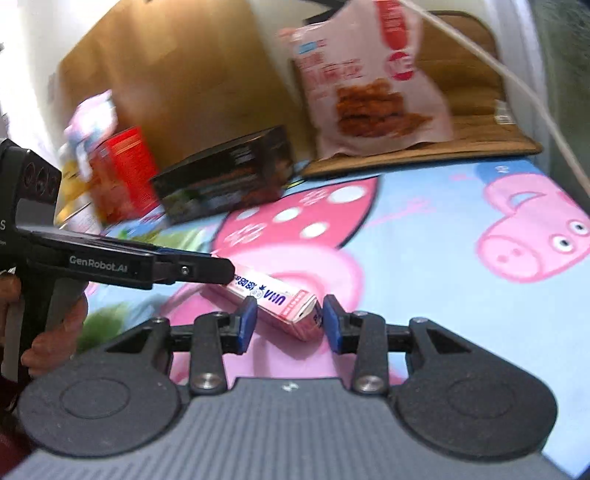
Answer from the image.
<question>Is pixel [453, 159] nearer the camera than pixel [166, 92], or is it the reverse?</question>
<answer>pixel [453, 159]</answer>
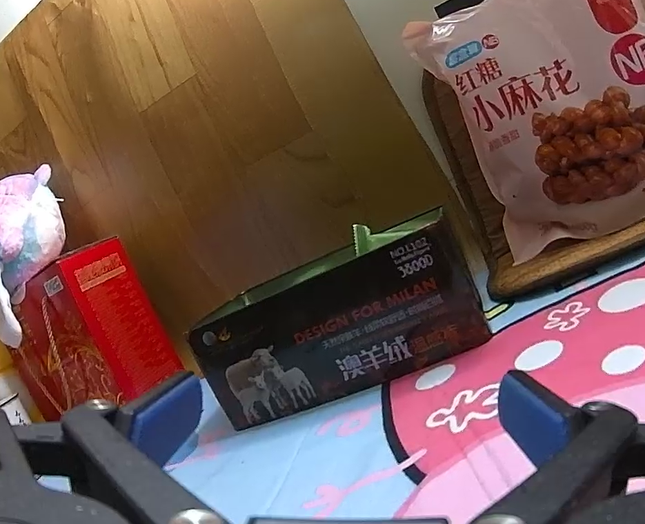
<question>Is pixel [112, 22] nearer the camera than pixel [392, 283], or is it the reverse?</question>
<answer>pixel [392, 283]</answer>
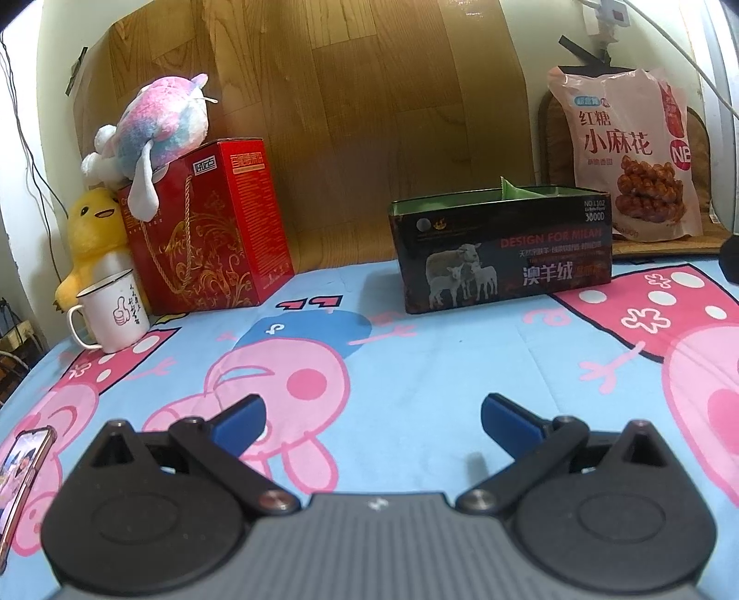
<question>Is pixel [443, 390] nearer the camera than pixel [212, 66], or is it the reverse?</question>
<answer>pixel [443, 390]</answer>
